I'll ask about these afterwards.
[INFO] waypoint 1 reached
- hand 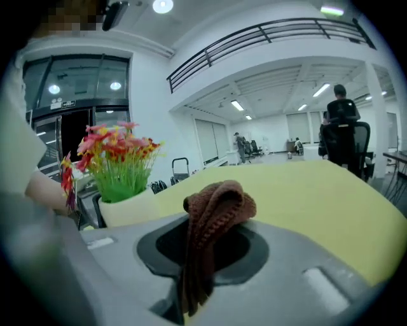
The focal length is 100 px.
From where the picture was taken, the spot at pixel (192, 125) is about 3.7 meters away.
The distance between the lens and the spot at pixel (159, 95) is 2.5 meters.
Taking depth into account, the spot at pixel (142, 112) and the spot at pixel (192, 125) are 2.0 meters apart.
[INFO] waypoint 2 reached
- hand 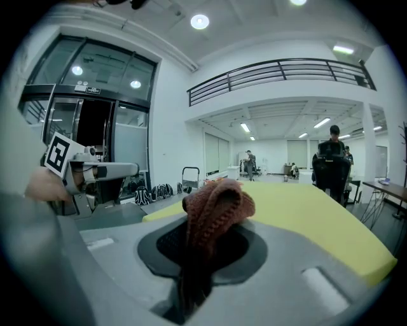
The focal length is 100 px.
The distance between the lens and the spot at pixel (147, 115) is 2.4 meters.
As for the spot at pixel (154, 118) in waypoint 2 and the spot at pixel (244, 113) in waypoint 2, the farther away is the spot at pixel (244, 113) in waypoint 2.
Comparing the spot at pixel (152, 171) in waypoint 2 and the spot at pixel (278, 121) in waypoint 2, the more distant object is the spot at pixel (278, 121) in waypoint 2.
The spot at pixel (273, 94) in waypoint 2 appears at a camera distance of 1.6 meters.
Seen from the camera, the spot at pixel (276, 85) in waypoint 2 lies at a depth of 1.5 meters.
